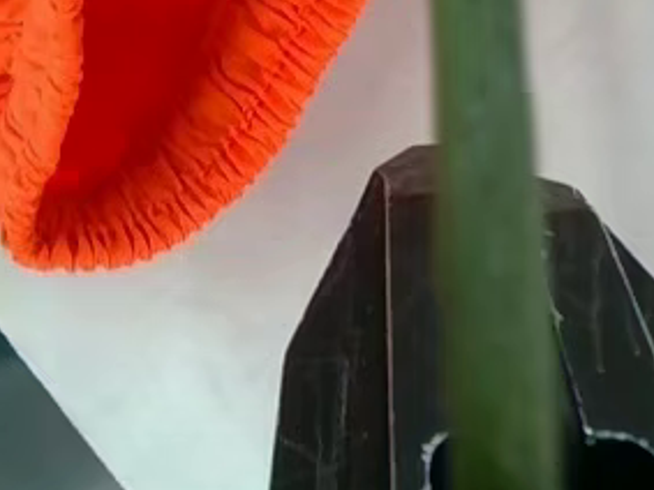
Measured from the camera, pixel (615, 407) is 2.4 in away.
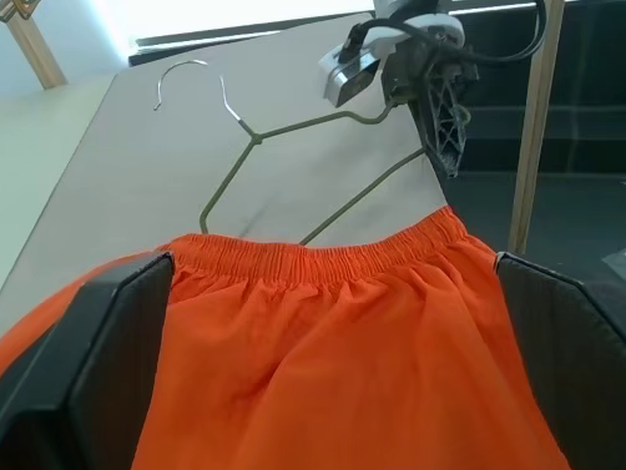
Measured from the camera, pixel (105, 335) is 2.7 in away.
